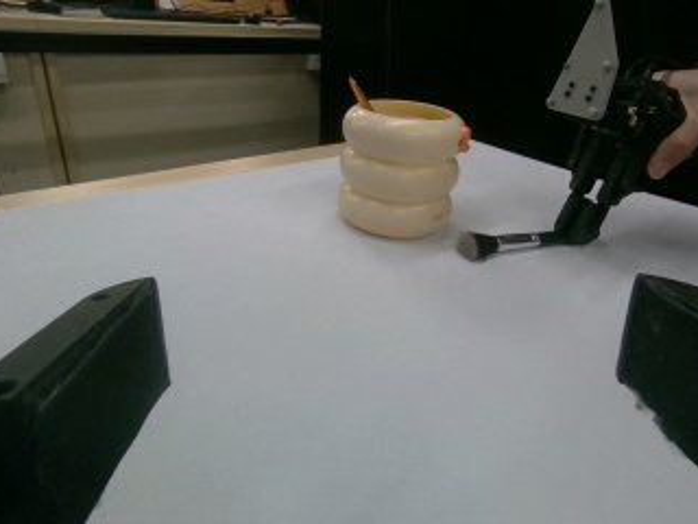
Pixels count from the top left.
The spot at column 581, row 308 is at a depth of 32.8cm.
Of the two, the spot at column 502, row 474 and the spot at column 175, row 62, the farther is the spot at column 175, row 62.
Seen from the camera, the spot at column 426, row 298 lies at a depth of 32.5cm.
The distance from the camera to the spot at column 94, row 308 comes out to 7.4cm.
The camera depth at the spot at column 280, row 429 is 21.7cm.
